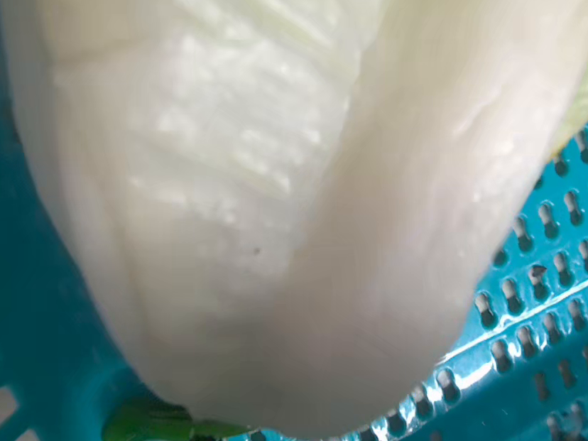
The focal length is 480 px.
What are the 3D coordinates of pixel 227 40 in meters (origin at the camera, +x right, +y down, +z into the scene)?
(-0.007, -0.019, 0.055)

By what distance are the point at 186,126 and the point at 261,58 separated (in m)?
0.012

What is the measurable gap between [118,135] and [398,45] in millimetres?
34

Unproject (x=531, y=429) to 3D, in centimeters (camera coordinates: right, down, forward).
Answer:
(7.5, 6.2, 14.3)

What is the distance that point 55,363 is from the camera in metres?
0.130

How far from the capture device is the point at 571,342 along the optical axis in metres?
0.138

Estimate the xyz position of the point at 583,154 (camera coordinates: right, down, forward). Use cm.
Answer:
(8.7, -1.9, 13.0)

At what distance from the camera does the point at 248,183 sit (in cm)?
6.4

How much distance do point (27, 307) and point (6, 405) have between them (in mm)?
20

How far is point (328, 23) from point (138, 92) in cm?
2.3

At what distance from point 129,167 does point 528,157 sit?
5.0 centimetres

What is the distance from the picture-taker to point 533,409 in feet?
0.464

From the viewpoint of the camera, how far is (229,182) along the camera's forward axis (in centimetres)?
6.3

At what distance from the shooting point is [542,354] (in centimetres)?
13.8

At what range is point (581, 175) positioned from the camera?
0.129 meters

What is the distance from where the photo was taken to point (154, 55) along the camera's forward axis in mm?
56

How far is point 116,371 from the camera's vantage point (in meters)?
0.135
